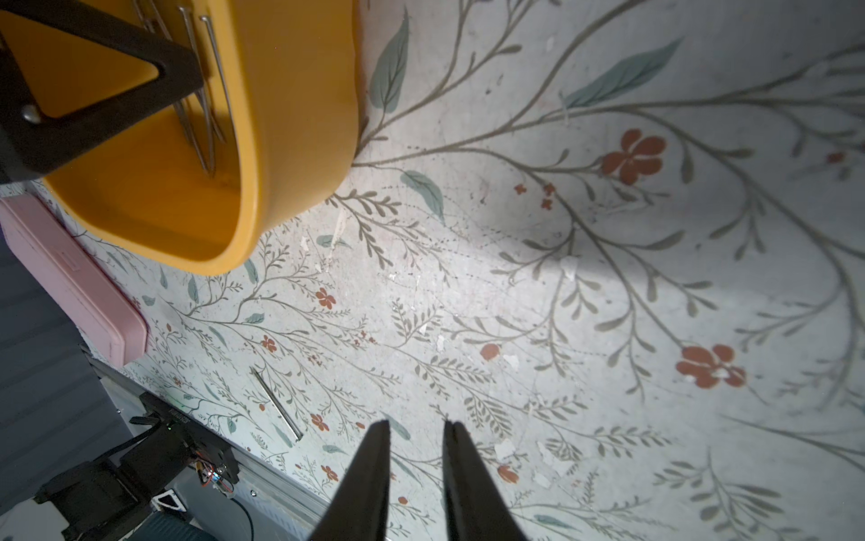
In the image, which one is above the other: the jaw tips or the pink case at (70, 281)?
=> the pink case at (70, 281)
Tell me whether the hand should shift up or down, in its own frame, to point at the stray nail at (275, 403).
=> down
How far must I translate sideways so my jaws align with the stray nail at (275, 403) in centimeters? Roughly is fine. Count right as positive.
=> -13
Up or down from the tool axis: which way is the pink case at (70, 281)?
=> down
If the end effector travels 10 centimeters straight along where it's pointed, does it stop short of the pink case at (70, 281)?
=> yes
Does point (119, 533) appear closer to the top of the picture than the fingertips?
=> no
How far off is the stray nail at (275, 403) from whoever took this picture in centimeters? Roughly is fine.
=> 27
